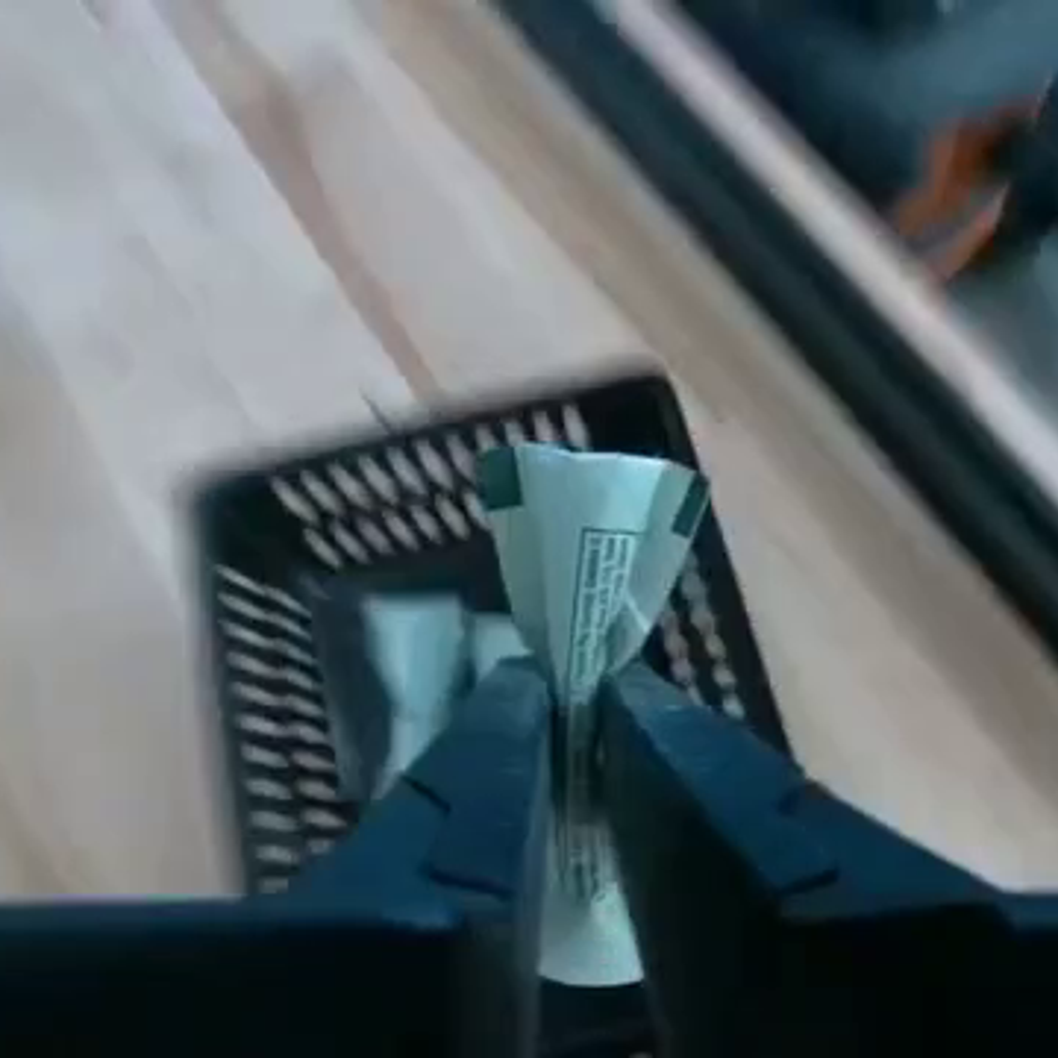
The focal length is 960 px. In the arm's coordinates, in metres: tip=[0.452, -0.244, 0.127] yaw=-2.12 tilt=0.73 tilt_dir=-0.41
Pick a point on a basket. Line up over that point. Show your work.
Basket: at (336, 527)
Going straight down, the gripper lands at: (585, 692)
Gap right in the picture ≈ -0.064 m
Gap up in the picture ≈ 0.062 m
Picture right, in the arm's axes = (cos(yaw), sin(yaw)) = (cos(-2.12), sin(-2.12)) = (-0.522, -0.853)
Picture up, in the arm's axes = (-sin(yaw), cos(yaw)) = (0.853, -0.522)
Move = gap right × picture right + gap up × picture up = -0.064 × (-0.522, -0.853) + 0.062 × (0.853, -0.522) = (0.086, 0.022) m
New position = tip + move = (0.452, -0.244) + (0.086, 0.022) = (0.538, -0.222) m
Distance to move = √(0.086² + 0.022²) = 0.089 m
Lined up to begin with (within 0.02 m)? 0.089 ≥ 0.02, so no
